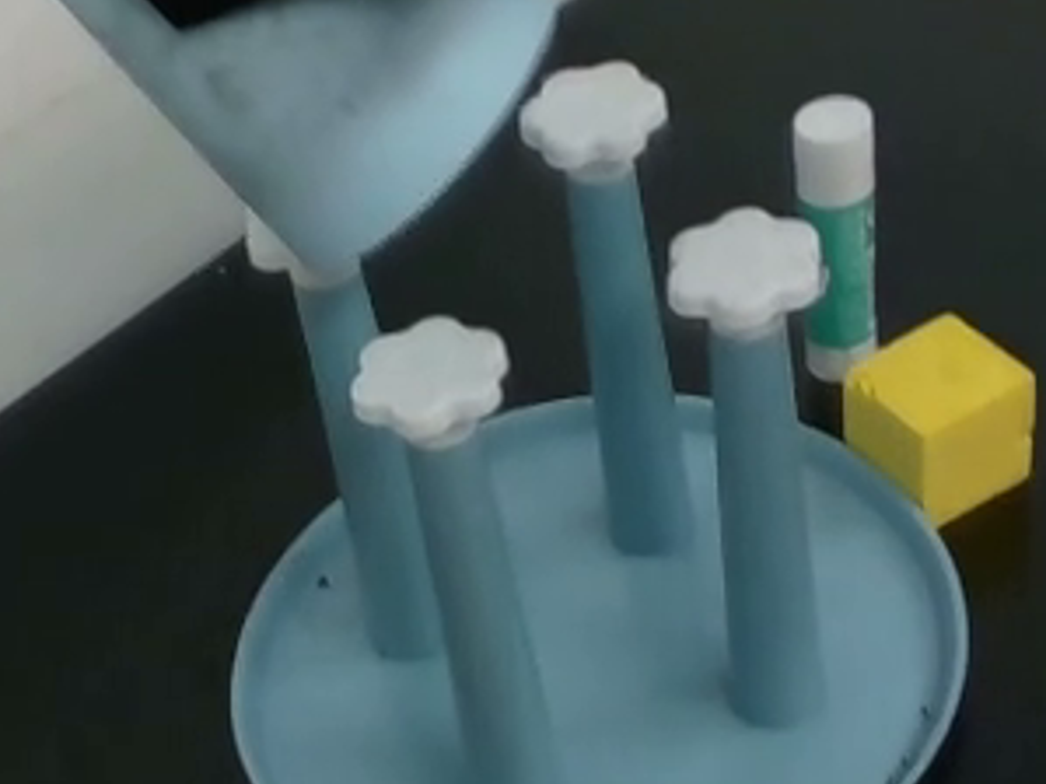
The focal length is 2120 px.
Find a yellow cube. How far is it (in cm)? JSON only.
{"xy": [935, 404], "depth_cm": 57.1}
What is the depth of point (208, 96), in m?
0.387
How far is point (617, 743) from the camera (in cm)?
54.2
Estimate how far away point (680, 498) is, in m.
0.583
